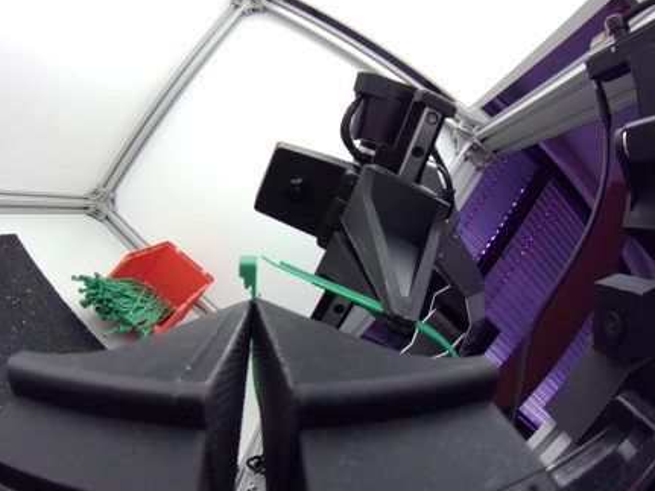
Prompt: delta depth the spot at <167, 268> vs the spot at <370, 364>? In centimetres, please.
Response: ~67.7 cm

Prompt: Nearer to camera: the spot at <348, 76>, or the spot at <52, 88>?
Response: the spot at <52, 88>

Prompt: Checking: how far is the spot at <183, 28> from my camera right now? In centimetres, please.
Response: ~67.5 cm

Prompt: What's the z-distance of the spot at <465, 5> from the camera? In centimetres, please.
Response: ~43.7 cm

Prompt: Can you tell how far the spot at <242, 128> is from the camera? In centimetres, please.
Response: ~81.1 cm

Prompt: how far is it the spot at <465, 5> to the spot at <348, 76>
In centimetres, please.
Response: ~40.1 cm

